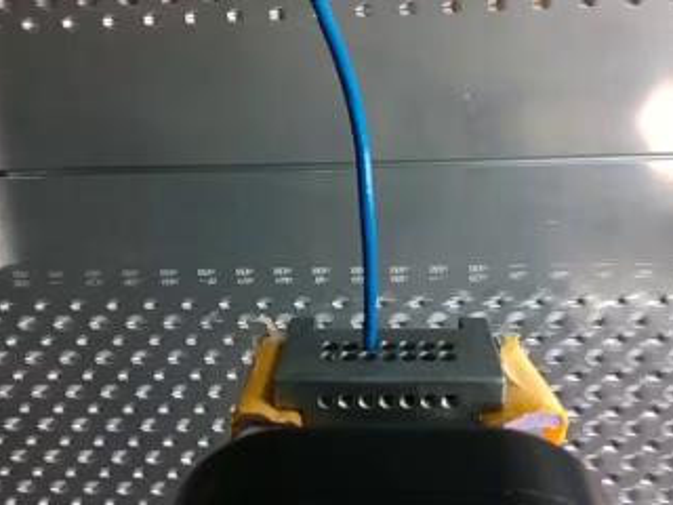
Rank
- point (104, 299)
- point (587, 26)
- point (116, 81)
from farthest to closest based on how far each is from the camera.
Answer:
point (104, 299)
point (116, 81)
point (587, 26)

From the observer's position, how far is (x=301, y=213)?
319mm

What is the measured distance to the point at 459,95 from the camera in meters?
0.297

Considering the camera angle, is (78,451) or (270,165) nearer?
(270,165)

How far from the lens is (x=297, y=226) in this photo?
32.1 cm

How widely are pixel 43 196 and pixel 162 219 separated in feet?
0.204

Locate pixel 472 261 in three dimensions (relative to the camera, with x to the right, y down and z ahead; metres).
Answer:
(0.068, 0.005, 0.314)

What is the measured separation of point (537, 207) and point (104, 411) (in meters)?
0.257

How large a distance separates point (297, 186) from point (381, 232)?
0.048 metres

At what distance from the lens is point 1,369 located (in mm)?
360

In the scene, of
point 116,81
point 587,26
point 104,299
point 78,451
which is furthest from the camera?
point 78,451

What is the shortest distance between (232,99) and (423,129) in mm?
93

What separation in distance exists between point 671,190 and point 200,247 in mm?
233

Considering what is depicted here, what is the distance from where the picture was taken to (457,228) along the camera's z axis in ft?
1.020

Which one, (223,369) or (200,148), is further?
(223,369)

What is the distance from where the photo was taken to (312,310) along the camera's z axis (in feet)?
1.084

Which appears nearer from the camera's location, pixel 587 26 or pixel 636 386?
pixel 587 26

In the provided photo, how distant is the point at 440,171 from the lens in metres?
0.306

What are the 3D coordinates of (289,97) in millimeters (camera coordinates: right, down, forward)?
(-22, -74, 307)

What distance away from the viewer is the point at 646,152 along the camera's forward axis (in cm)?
29.1

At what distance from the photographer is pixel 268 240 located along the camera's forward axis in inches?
12.78

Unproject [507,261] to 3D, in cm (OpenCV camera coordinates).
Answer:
(8.6, 0.5, 31.1)

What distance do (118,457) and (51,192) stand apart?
0.150 m
